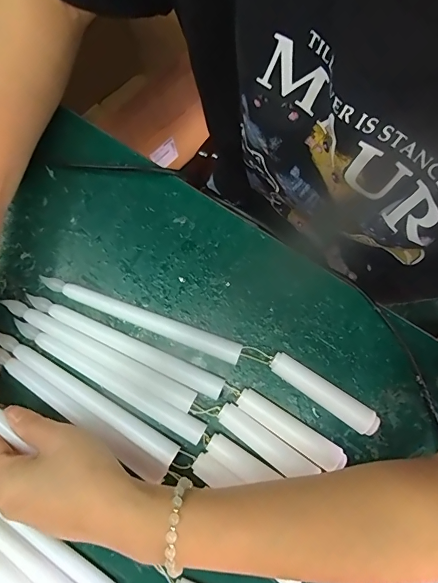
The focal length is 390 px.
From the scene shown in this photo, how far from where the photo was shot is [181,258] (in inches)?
12.88

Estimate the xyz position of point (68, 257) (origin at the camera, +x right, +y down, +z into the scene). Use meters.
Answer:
(-0.127, -0.028, 0.327)

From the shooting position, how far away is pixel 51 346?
307 mm

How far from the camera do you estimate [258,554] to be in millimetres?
214

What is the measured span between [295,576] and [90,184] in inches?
12.59

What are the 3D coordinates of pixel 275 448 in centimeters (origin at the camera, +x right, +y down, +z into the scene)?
(4.2, 11.8, 29.1)

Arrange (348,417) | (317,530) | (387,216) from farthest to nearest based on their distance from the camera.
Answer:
1. (348,417)
2. (387,216)
3. (317,530)

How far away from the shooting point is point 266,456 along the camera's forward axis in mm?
288

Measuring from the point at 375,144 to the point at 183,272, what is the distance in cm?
17.1

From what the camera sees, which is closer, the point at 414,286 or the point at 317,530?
the point at 317,530

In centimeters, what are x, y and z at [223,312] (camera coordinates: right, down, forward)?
(0.4, 1.7, 31.9)

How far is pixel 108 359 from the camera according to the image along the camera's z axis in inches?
12.16

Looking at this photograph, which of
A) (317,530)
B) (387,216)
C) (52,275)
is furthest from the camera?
(52,275)

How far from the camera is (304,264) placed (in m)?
0.33

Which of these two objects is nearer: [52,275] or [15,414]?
[15,414]

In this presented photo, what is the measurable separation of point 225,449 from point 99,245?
0.20 m

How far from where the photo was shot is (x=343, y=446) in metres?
0.30

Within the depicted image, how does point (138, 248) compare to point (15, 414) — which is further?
point (138, 248)

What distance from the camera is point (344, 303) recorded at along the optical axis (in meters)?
0.32

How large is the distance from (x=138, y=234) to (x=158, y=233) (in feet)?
0.06

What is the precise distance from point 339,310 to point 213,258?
11.3cm

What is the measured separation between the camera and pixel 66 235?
331mm

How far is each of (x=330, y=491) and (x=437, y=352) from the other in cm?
15.4
